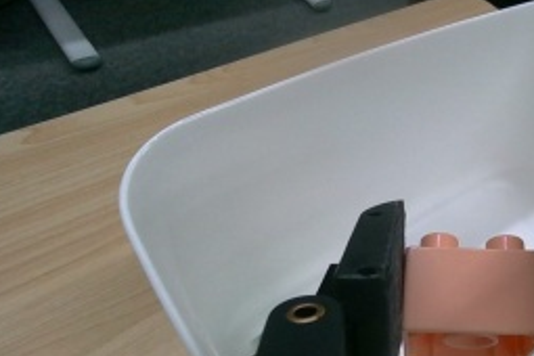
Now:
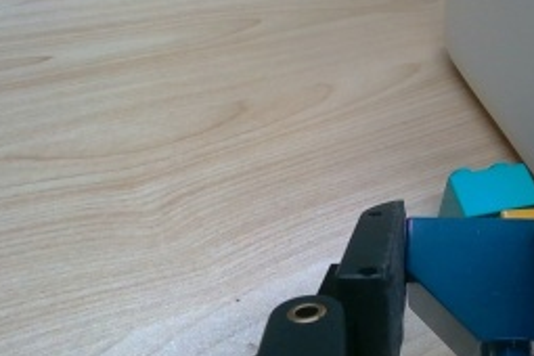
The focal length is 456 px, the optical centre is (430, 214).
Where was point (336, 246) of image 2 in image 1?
out of view
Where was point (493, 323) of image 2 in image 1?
moved
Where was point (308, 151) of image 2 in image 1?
out of view
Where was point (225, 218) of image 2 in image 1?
out of view
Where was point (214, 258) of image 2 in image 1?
out of view
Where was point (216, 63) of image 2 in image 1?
out of view
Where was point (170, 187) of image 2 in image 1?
out of view
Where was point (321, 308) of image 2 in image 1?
on the gripper
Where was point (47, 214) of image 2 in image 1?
out of view
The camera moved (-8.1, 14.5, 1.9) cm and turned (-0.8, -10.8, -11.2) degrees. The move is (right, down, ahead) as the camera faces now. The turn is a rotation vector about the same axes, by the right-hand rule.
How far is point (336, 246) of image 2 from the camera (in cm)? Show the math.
Same point in image 1: out of view, so can't triangulate
Estimated depth ~ 18.0 cm
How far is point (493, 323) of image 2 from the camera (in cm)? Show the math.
Same point in image 1: it moved, so can't triangulate
Estimated depth ~ 9.5 cm
